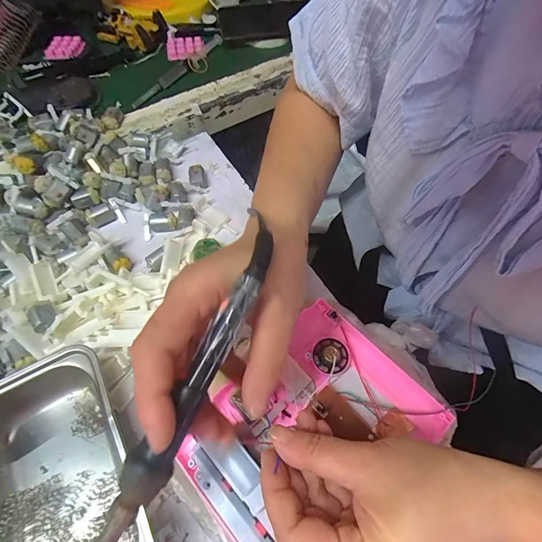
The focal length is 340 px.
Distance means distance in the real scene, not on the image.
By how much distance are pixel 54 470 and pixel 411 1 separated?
413 millimetres

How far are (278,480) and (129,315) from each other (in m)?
0.21

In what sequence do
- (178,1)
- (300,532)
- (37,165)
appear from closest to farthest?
(300,532)
(37,165)
(178,1)

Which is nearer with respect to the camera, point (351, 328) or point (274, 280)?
point (274, 280)

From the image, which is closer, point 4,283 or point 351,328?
point 351,328

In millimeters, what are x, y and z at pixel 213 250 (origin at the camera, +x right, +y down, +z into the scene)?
(-59, -21, 348)

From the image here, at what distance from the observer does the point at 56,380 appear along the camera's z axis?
0.900 feet

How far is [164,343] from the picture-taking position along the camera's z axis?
6.02 inches

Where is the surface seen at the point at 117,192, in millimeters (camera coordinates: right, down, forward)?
(-176, -89, 387)

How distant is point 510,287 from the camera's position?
23.8 centimetres

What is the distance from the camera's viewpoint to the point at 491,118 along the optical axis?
0.653 feet

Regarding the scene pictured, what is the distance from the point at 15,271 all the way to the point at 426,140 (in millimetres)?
369

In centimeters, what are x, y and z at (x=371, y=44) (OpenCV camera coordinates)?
(7.5, -16.8, 25.2)

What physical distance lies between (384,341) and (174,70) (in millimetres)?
478

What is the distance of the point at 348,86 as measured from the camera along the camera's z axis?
27.8 cm

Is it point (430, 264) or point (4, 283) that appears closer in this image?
point (430, 264)

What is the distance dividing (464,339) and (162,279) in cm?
32.5

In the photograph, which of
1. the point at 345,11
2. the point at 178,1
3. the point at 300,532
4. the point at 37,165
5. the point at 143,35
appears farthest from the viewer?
the point at 178,1

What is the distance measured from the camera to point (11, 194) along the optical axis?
0.36 metres

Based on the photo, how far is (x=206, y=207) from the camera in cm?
38.9

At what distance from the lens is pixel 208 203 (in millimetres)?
395

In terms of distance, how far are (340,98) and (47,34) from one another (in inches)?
21.65

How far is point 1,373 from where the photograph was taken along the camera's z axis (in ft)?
0.94
